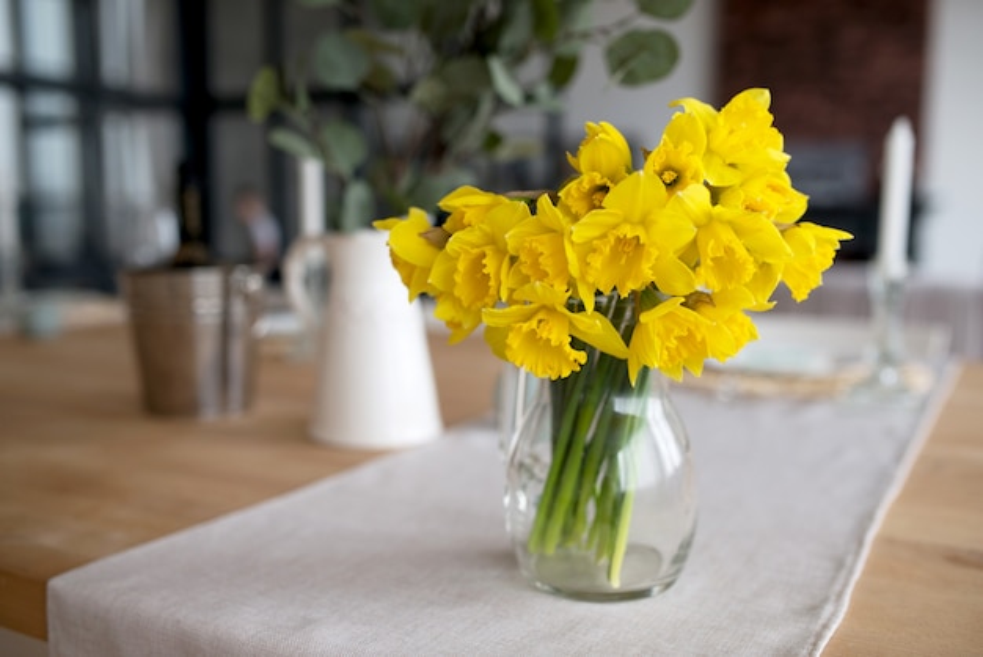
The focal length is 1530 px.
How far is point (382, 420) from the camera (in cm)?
147.9
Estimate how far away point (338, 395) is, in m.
1.49
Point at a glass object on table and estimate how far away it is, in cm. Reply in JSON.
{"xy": [602, 486], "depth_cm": 108.9}
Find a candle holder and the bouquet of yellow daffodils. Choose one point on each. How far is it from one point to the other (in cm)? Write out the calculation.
Candle holder: at (887, 346), depth ≈ 169.8 cm
Bouquet of yellow daffodils: at (621, 267), depth ≈ 101.9 cm
Difference across the image ≈ 35.9 cm
Depth difference = 169.8 − 101.9 = 67.9 cm
Total distance = √(difference across the image² + depth difference²) = √(35.9² + 67.9²) = 76.8 cm
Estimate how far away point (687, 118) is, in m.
1.02
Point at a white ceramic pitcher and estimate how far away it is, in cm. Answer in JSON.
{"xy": [366, 348], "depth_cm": 148.7}
